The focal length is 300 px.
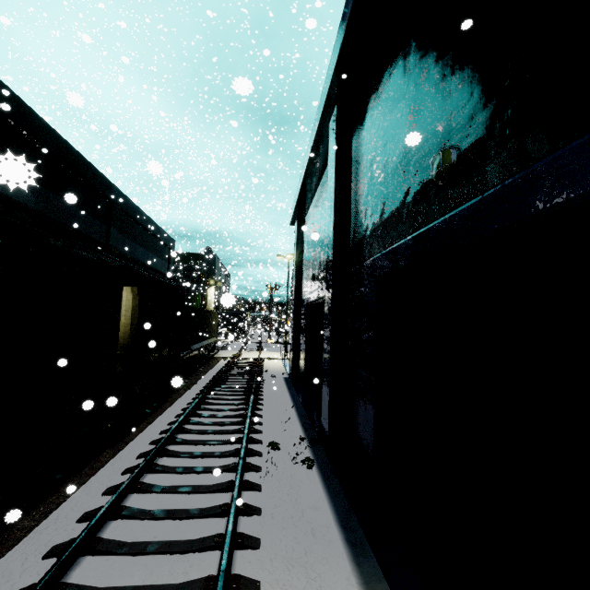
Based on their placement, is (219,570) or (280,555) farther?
(280,555)

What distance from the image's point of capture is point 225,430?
29.7 feet

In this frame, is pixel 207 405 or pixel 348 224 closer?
pixel 348 224

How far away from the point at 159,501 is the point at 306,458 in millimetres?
3318

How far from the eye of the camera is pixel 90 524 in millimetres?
4430

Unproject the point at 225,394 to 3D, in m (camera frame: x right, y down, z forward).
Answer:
(-3.17, 4.52, 13.45)

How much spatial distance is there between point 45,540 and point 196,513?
2.21 meters

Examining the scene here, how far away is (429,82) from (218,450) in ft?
29.7

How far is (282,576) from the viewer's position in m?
4.00

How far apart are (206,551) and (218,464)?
276 cm

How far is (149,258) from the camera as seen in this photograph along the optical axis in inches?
924

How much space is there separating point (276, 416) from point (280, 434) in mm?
1831

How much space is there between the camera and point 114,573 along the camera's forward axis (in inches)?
155

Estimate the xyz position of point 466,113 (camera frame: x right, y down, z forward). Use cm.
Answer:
(212, -224, 365)

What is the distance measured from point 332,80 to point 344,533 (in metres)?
10.2

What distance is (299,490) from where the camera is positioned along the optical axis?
6.24 m

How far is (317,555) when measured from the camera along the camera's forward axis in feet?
14.8

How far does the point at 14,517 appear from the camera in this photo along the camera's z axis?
375 centimetres

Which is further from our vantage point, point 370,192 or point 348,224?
point 348,224

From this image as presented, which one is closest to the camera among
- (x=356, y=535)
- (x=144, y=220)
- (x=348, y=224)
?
(x=356, y=535)

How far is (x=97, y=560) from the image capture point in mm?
4121

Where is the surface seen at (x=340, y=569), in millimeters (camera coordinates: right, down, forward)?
(663, 3987, 4289)

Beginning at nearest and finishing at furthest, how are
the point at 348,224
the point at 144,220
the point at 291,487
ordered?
the point at 291,487 < the point at 348,224 < the point at 144,220
